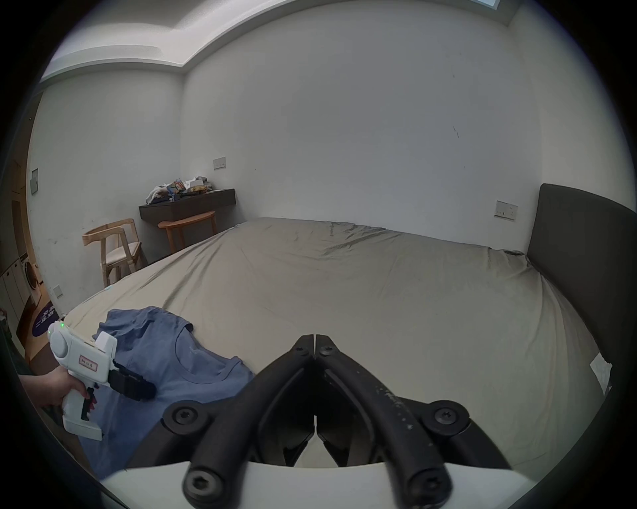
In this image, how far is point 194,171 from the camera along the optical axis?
158.7cm

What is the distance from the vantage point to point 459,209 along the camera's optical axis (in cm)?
88.1

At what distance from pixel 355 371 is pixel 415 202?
112.5 cm

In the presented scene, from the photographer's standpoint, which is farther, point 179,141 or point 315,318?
point 179,141

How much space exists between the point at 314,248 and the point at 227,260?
0.380 metres

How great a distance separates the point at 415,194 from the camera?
0.964m

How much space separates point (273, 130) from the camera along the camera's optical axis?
113.5 centimetres

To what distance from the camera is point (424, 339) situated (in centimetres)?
35.3

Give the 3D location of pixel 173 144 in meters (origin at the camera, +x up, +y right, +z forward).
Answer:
(1.234, -1.625, 1.454)

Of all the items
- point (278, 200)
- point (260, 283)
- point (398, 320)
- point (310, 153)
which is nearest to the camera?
point (398, 320)

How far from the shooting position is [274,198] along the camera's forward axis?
1.348 meters

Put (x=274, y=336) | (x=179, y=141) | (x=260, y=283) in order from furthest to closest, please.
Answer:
(x=179, y=141)
(x=260, y=283)
(x=274, y=336)

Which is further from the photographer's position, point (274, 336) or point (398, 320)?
point (398, 320)

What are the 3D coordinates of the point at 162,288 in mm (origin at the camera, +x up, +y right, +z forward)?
(-119, -554, 513)

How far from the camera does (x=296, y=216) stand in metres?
1.327

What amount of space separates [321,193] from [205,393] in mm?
1180

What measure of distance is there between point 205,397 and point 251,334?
0.183 metres

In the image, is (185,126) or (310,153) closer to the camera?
(310,153)

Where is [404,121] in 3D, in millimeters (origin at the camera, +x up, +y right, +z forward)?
(756, 490, 821)

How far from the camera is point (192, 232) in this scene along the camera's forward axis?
52.91 inches

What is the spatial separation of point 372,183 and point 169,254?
2.199 meters

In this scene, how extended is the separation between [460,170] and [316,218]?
3.215 feet

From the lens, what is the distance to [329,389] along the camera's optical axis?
0.235ft
